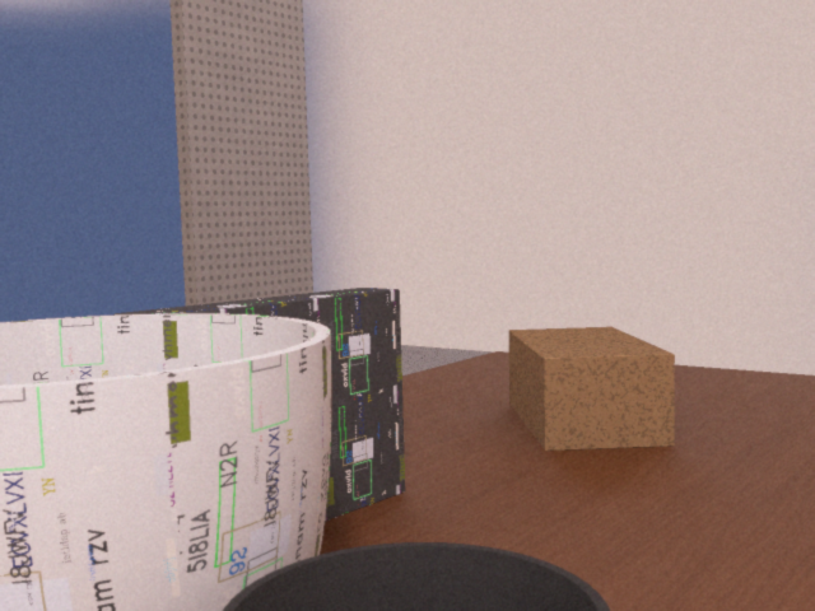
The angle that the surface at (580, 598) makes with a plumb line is 1°.
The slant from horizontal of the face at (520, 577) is 90°.
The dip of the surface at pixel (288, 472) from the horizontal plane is 86°.
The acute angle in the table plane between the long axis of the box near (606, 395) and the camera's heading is 2°.
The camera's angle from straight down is 85°.
